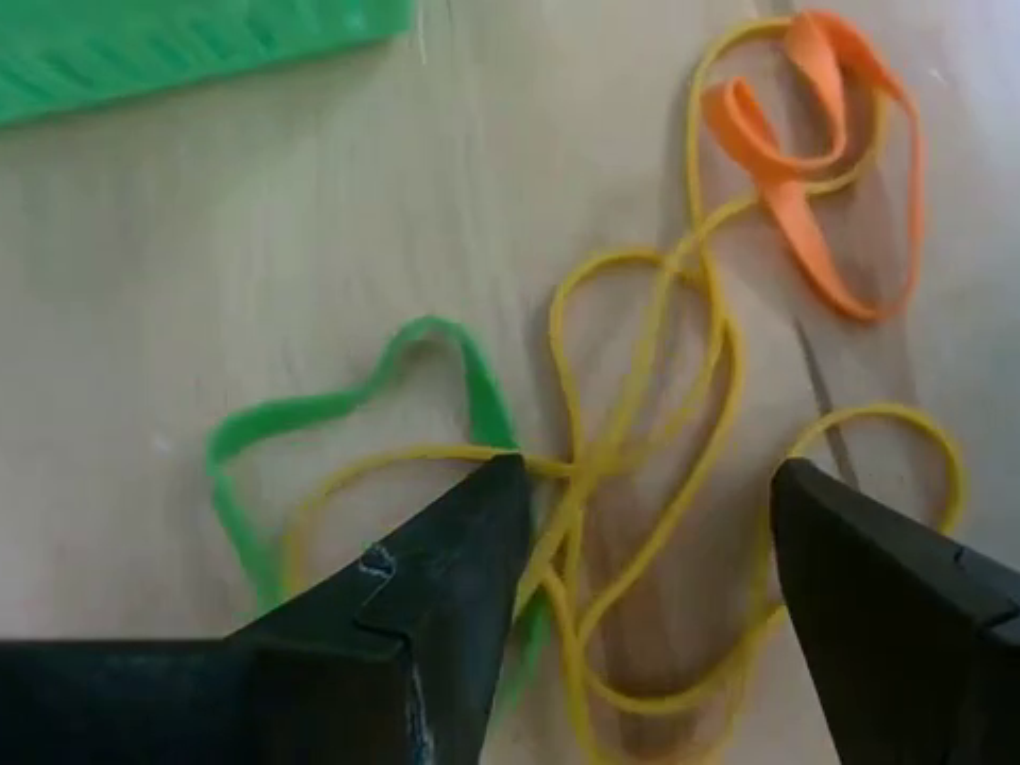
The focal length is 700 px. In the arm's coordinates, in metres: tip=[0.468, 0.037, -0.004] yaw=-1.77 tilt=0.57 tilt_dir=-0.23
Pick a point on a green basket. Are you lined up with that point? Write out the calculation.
Green basket: at (24, 60)
Where the gripper would land: (659, 495)
Offset right in the image ≈ -0.093 m
Offset up in the image ≈ 0.060 m
Image right, in the arm's axes = (cos(yaw), sin(yaw)) = (cos(-1.77), sin(-1.77)) = (-0.198, -0.980)
Image up, in the arm's axes = (-sin(yaw), cos(yaw)) = (0.980, -0.198)
Move = offset right * image right + offset up * image up = -0.093 * (-0.198, -0.980) + 0.060 * (0.980, -0.198) = (0.077, 0.079) m
Goal = tip + move = (0.468, 0.037) + (0.077, 0.079) = (0.545, 0.116) m
Length of the move = sqrt(0.077^2 + 0.079^2) = 0.110 m
Lined up (within 0.02 m)? 0.110 >= 0.02, so no
